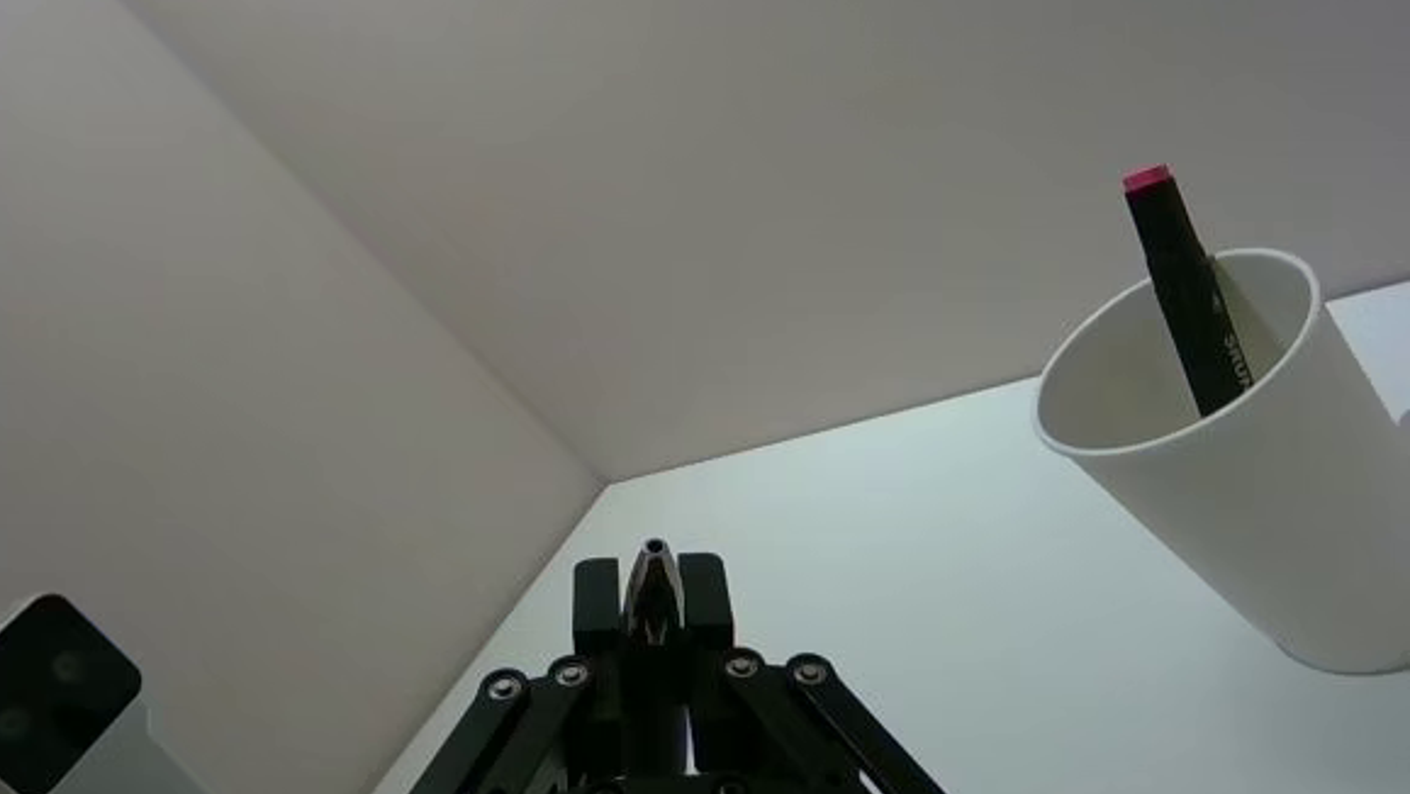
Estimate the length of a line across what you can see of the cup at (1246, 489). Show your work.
Actual span ≈ 7.5 cm
Endpoints: (1184, 562), (1357, 363)
Apparent span = √((1357 - 1184)² + (562 - 363)²) = 264 px
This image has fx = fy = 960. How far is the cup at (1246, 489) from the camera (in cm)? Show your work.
Distance = focal length × actual span / apparent span = 960 × 7.5 / 264 = 27.3 cm
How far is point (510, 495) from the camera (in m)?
0.886
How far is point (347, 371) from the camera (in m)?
0.838
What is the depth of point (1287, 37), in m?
0.360
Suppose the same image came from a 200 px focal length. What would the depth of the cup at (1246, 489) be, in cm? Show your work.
Distance = focal length × actual span / apparent span = 200 × 7.5 / 264 = 5.7 cm
